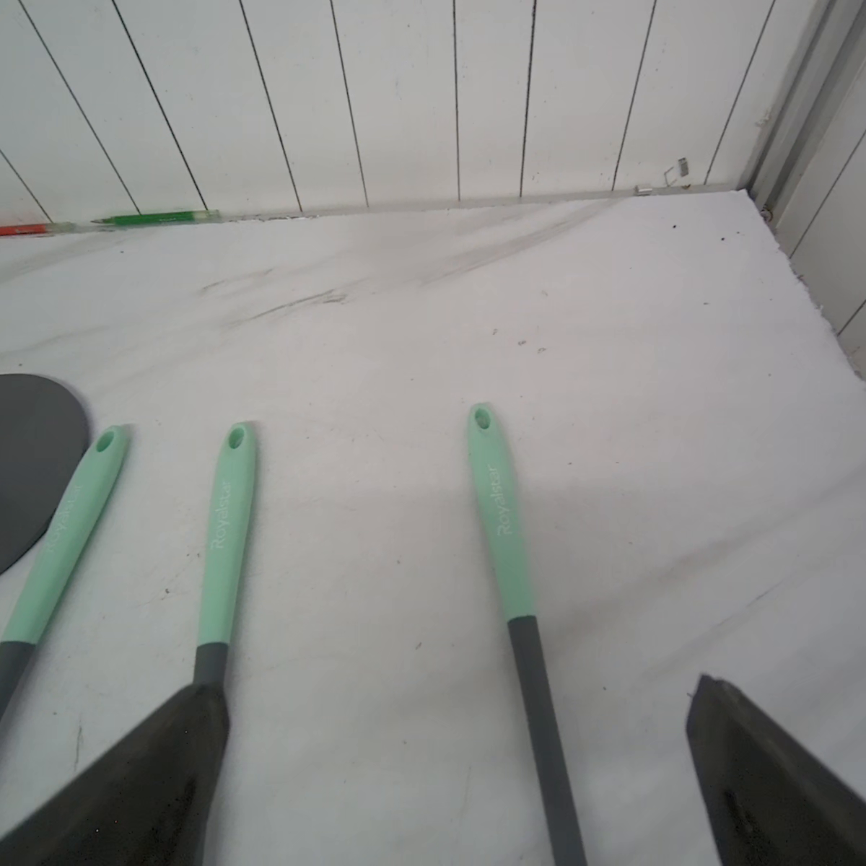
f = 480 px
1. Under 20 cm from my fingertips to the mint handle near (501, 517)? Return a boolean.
True
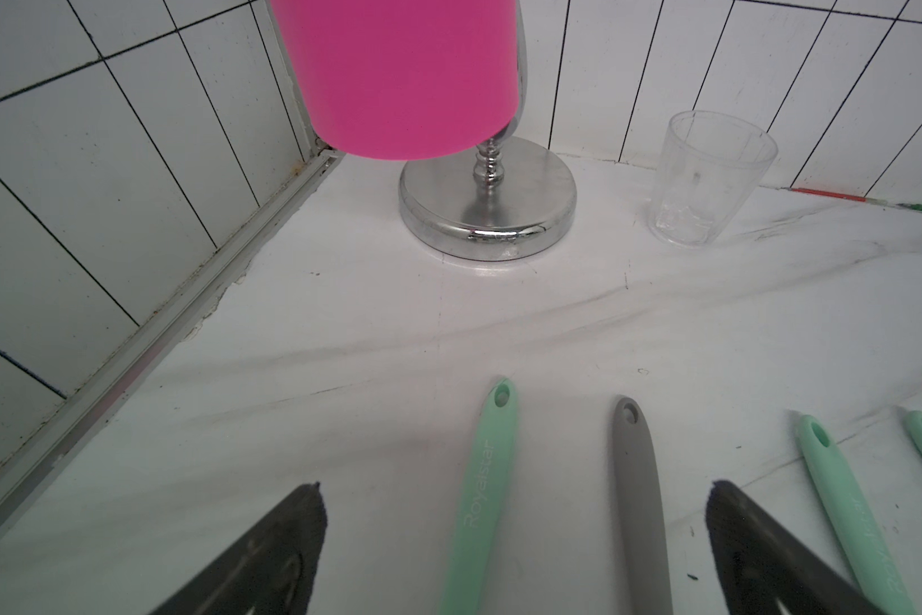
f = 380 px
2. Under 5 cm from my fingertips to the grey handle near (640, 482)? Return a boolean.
False
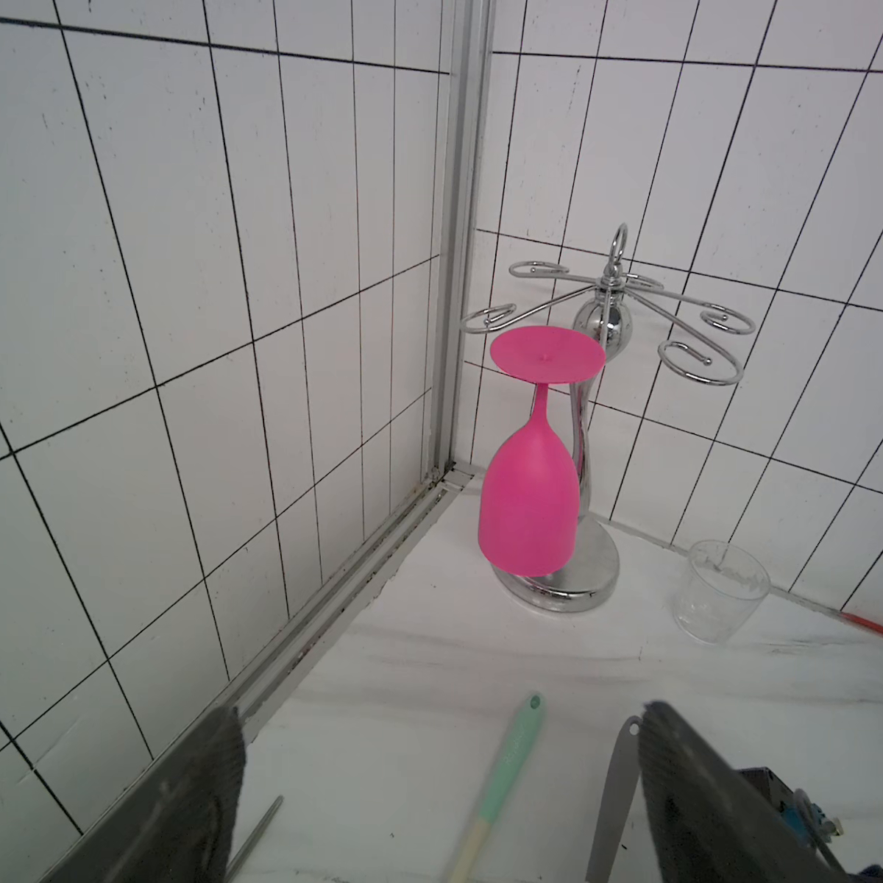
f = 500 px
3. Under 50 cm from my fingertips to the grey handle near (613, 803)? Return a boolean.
True
